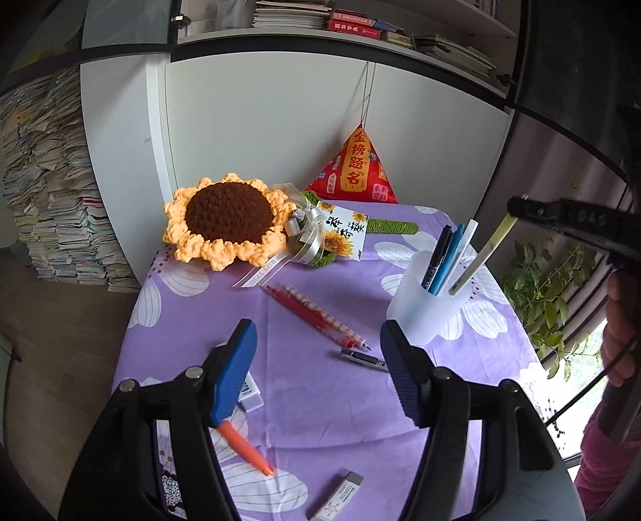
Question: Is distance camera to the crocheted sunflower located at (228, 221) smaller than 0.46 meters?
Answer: yes

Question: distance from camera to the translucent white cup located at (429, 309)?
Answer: 0.222 meters

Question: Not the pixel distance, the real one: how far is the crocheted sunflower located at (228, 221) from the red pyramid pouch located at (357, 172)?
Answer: 0.332 meters

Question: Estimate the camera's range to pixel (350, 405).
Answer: 0.215 meters

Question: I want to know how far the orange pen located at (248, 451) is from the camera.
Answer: 0.162 meters

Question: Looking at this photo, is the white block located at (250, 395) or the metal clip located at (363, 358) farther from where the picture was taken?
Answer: the metal clip

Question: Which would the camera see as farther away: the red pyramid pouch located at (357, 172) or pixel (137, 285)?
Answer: pixel (137, 285)

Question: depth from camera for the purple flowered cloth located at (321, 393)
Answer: 0.222 meters

